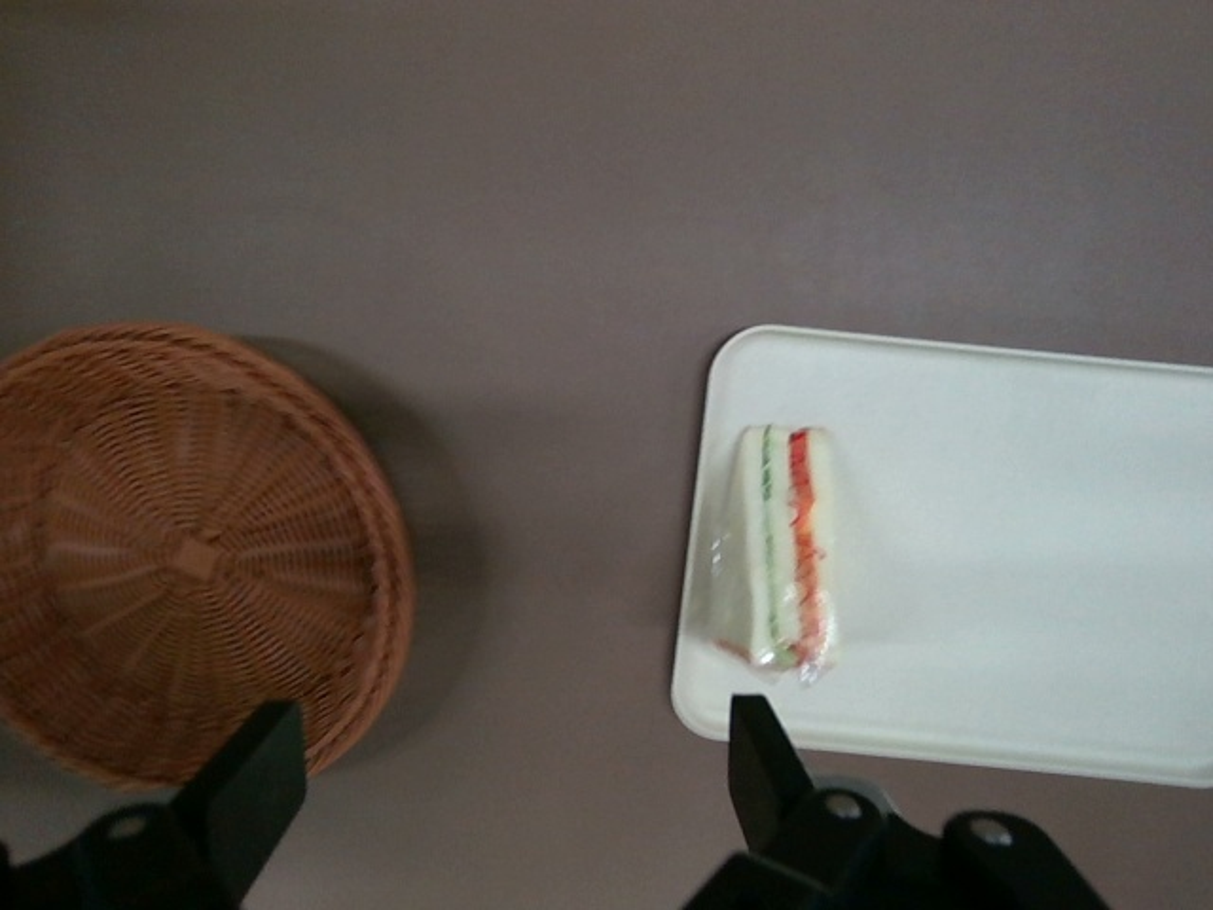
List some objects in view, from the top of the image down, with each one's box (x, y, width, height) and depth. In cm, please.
- brown wicker basket: [0, 324, 415, 463], 45.6 cm
- white tray: [673, 326, 540, 461], 45.9 cm
- wrapped sandwich: [709, 425, 127, 257], 37.5 cm

